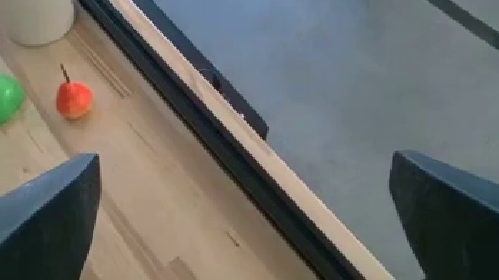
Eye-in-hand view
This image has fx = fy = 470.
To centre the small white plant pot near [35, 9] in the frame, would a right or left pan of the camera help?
Left.
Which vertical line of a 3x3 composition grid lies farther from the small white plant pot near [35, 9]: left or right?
Right.
